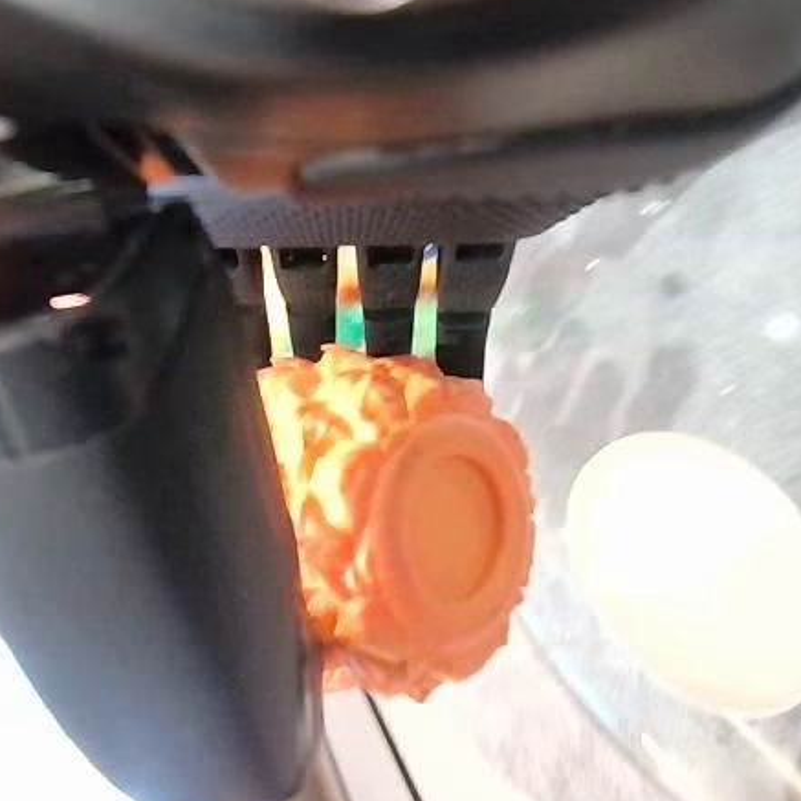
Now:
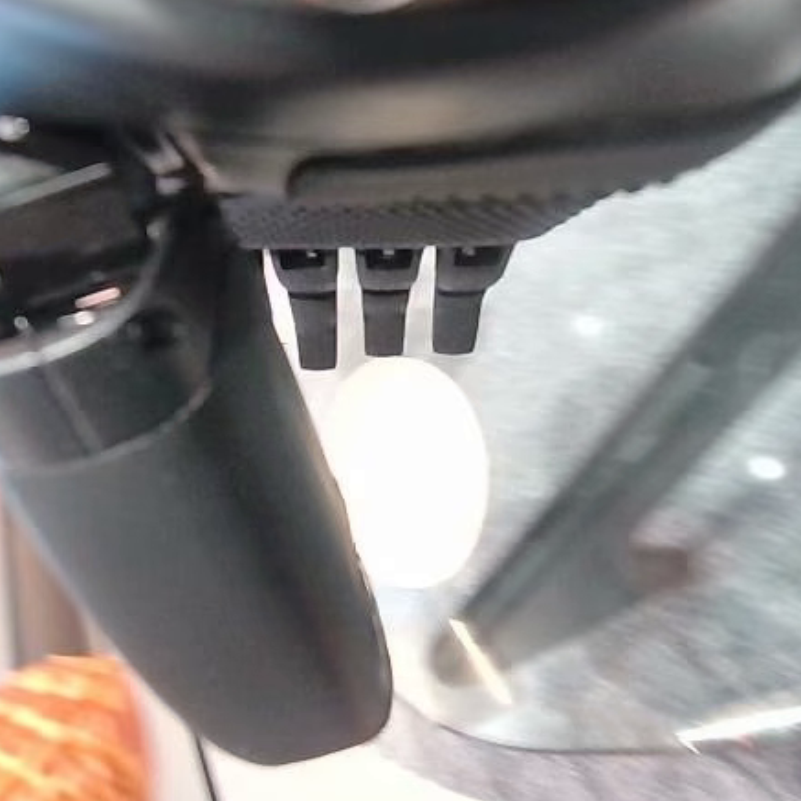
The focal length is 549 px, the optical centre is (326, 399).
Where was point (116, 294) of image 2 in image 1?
moved
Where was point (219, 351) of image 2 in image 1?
on the gripper
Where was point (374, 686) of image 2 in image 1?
on the gripper
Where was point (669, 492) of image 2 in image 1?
out of view
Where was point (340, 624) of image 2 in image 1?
on the gripper
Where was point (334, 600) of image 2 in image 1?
on the gripper
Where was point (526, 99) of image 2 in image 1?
on the gripper
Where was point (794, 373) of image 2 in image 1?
out of view
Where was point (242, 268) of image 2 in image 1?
on the gripper
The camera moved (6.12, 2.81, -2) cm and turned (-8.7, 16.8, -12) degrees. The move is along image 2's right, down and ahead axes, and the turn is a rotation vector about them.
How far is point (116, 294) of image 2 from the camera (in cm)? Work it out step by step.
In image 1: it moved, so can't triangulate
Estimated depth: about 5.6 cm
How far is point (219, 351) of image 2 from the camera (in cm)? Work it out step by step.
In image 1: it moves with the camera, so can't triangulate
Estimated depth: about 6.2 cm
